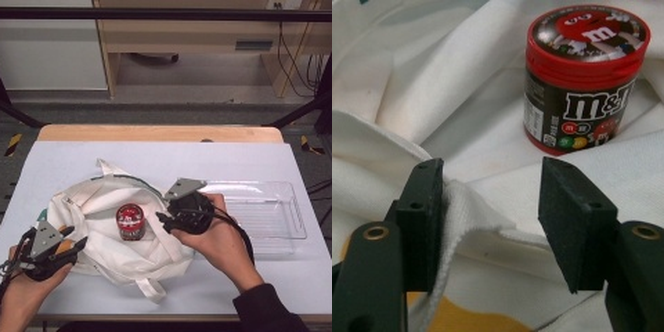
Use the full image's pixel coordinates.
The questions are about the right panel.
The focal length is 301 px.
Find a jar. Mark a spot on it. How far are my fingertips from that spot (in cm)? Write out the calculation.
Where the fingertips would meet: pixel (489, 183), depth ≈ 11.2 cm
Jar: pixel (585, 76), depth ≈ 15.1 cm
Forward = object depth − fingertip depth = 15.1 − 11.2 = 3.9 cm
Right of the fingertips ≈ 5.3 cm
Down from the fingertips ≈ -5.2 cm
Distance = √(forward² + right² + down²) = √(3.9² + 5.3² + (-5.2)²) = 8.4 cm
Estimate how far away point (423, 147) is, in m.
0.217
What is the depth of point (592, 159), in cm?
14.5
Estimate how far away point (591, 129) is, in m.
0.177
